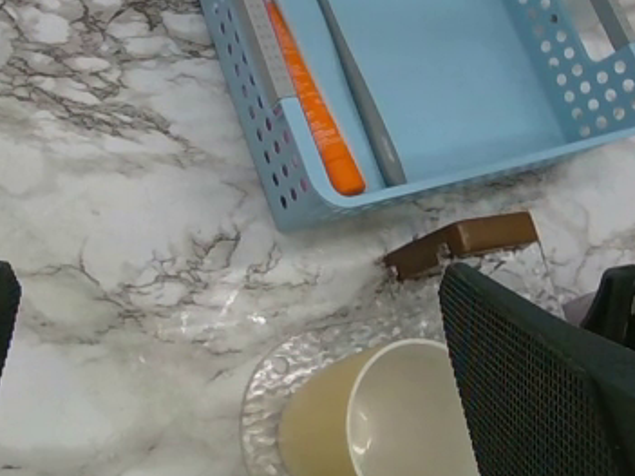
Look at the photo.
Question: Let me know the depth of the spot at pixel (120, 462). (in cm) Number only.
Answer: 36.1

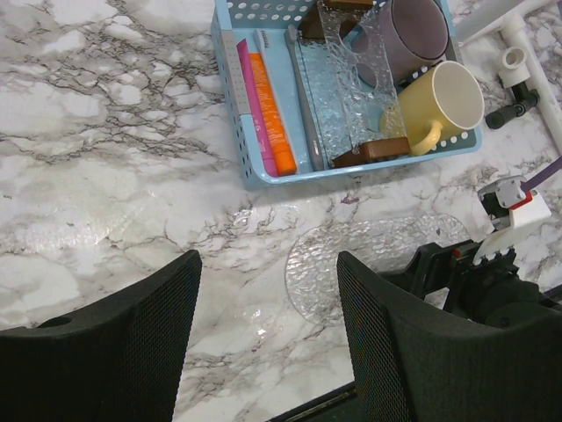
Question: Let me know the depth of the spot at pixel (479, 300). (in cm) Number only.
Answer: 31.7

